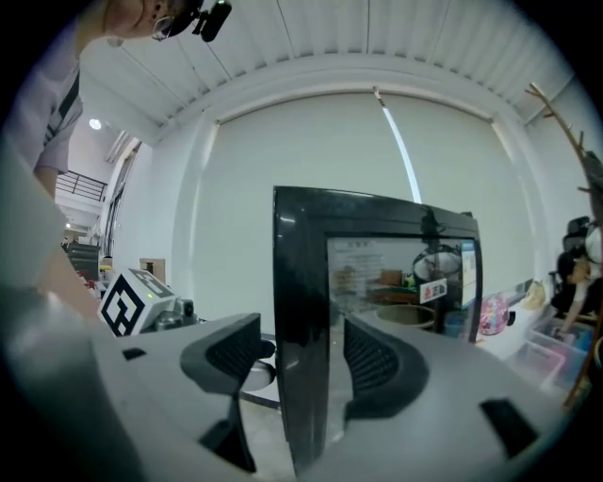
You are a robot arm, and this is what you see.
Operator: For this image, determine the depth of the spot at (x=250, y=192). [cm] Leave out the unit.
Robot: 100.1
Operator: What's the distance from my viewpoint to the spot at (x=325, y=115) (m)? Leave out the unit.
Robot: 0.970
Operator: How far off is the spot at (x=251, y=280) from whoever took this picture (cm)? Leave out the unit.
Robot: 91.5
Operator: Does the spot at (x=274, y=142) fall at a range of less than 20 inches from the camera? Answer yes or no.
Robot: No
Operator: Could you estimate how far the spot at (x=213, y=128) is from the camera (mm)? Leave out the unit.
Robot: 1163
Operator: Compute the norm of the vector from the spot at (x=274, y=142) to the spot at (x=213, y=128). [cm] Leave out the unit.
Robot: 89.0
